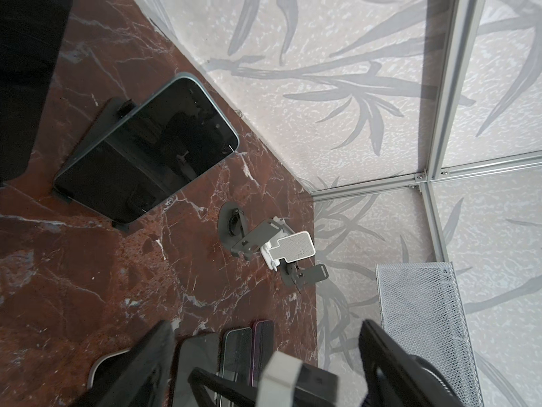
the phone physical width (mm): 72
